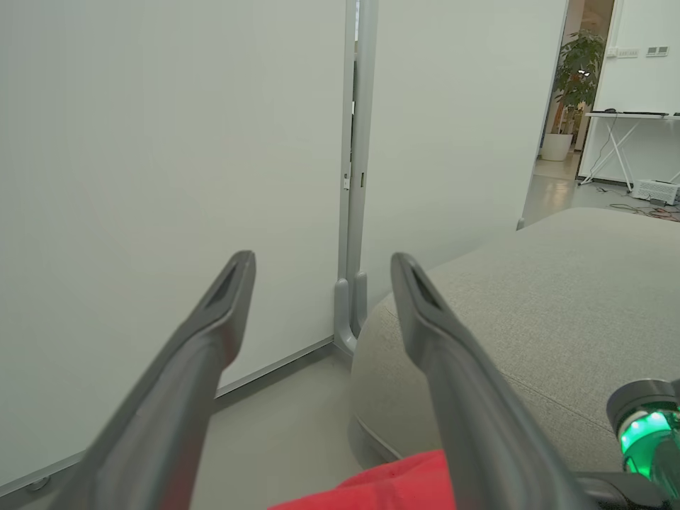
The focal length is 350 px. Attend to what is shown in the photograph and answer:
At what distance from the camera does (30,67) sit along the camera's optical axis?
0.356 metres

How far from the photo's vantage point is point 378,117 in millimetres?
779

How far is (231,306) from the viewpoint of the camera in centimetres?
8.1

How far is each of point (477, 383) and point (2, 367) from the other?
635 mm

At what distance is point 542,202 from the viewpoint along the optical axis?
3.113 m

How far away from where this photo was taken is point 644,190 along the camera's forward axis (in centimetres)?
320.3

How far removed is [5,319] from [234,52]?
509 mm

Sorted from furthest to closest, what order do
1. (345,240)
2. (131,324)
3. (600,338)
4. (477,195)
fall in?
1. (477,195)
2. (345,240)
3. (131,324)
4. (600,338)

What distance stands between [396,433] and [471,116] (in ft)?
2.876

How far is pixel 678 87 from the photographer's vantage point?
2953mm

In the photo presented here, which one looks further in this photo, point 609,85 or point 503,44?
point 609,85

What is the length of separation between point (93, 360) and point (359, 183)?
2.057ft

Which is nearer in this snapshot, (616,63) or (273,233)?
(273,233)

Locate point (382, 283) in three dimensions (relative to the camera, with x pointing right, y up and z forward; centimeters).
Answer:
(11.9, -8.0, 98.8)

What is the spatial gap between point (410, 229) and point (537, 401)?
635 mm

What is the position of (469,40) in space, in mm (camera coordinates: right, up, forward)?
(342, 563, 902)

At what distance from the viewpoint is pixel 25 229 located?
0.409 meters

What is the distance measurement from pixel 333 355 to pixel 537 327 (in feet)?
1.870

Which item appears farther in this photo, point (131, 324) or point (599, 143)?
point (599, 143)

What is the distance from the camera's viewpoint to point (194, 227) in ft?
1.867

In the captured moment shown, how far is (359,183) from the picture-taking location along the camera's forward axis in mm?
812

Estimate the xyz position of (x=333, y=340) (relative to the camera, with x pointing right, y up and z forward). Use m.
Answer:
(-0.015, -0.222, 0.910)

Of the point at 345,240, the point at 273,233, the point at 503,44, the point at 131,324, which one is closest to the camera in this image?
the point at 131,324
